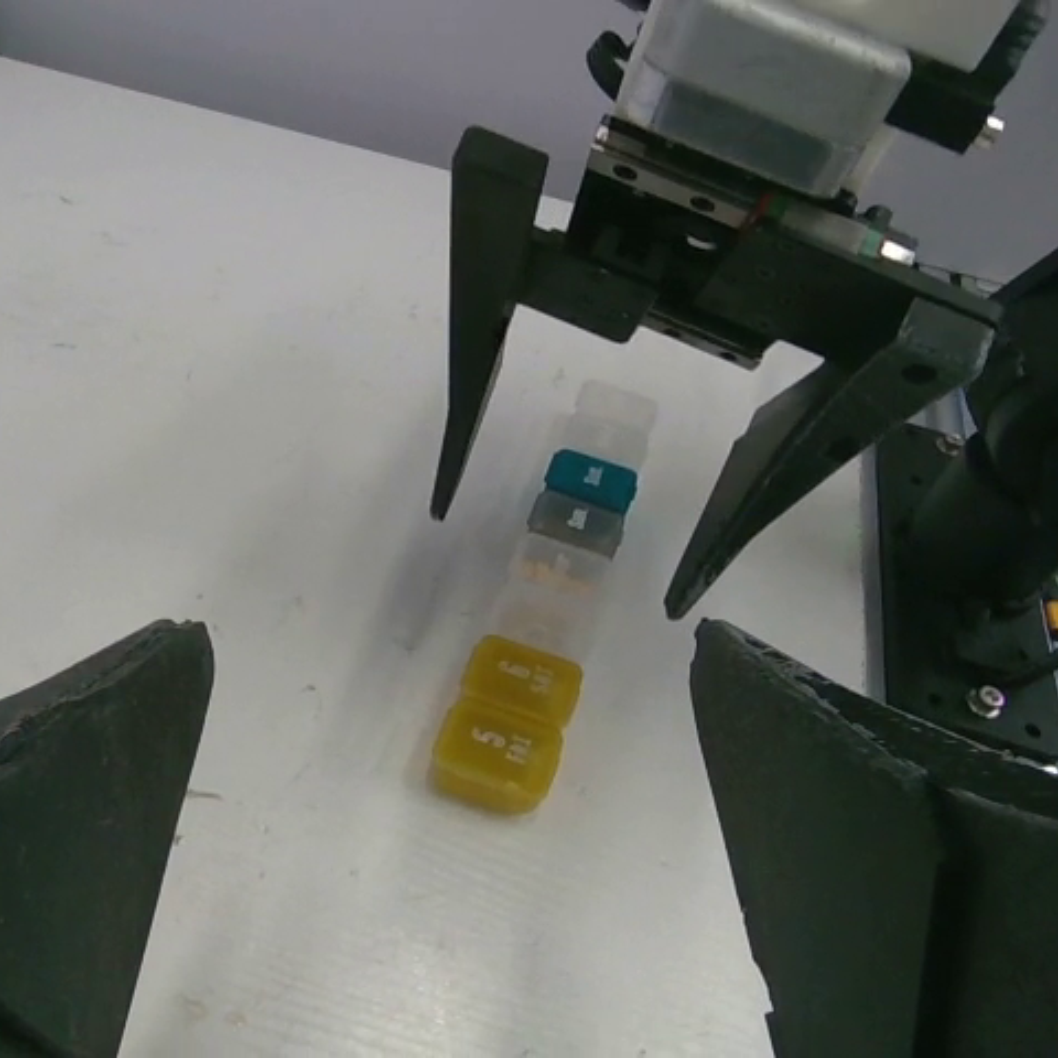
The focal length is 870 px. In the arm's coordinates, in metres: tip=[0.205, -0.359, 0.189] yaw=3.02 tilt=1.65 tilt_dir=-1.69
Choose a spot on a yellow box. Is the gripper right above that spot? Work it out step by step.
Yellow box: pixel (494, 754)
Spot straight below the gripper: (391, 965)
Gap right in the image ≈ 0.031 m
Gap up in the image ≈ 0.060 m
Image right, in the arm's axes = (cos(yaw), sin(yaw)) = (cos(3.02), sin(3.02)) = (-0.993, 0.121)
Image up, in the arm's axes = (-sin(yaw), cos(yaw)) = (-0.121, -0.993)
Move = gap right × image right + gap up × image up = 0.031 × (-0.993, 0.121) + 0.060 × (-0.121, -0.993) = (-0.038, -0.056) m
Goal = tip + move = (0.205, -0.359) + (-0.038, -0.056) = (0.167, -0.415) m
Length of the move = √((-0.038)² + (-0.056)²) = 0.068 m
Lined up (within 0.02 m)? 0.068 ≥ 0.02, so no
